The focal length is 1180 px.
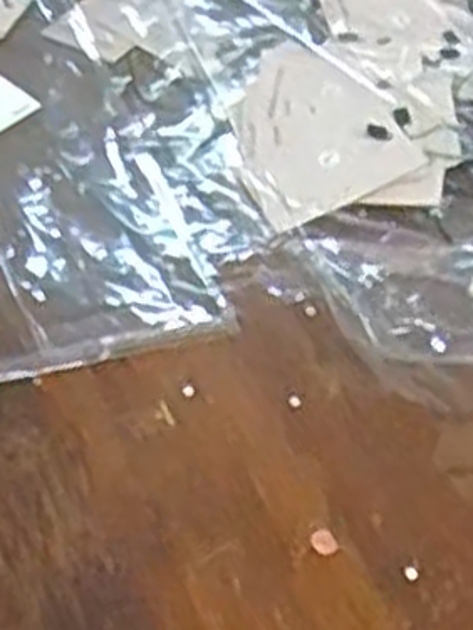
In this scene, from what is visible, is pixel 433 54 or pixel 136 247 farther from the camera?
pixel 433 54

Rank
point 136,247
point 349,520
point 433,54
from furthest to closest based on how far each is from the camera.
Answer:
1. point 433,54
2. point 136,247
3. point 349,520

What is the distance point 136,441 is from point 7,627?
9.0 cm

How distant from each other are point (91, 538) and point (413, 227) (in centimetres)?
22.1

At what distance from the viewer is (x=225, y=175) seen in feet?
1.879

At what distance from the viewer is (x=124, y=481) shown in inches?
17.90

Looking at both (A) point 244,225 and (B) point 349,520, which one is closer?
(B) point 349,520

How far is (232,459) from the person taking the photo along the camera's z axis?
0.464 m

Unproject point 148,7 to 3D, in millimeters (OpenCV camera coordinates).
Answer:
(-50, -174, 655)

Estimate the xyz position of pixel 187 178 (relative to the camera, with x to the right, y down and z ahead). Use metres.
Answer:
(-0.024, -0.067, 0.574)

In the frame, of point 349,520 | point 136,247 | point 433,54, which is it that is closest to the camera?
point 349,520

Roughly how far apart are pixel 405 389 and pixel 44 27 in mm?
298

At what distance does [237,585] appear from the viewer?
0.428 m

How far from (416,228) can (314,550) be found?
0.594 feet

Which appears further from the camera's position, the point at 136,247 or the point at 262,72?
the point at 262,72

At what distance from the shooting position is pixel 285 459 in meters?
0.466

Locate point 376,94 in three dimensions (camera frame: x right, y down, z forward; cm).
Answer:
(7.0, -11.1, 59.0)

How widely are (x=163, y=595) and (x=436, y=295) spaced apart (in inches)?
7.74

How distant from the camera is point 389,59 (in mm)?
615

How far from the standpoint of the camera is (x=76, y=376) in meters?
0.488

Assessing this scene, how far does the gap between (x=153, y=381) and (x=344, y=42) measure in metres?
0.247

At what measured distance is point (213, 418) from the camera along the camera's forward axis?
476 mm

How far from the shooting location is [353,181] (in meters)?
0.565
